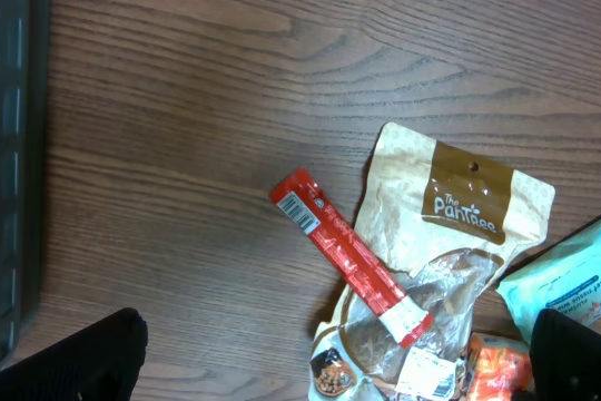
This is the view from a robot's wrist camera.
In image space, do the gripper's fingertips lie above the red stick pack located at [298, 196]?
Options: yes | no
no
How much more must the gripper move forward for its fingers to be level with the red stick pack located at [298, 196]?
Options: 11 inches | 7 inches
7 inches
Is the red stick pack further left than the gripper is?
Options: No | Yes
Yes
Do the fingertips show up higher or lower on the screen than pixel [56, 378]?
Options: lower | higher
higher
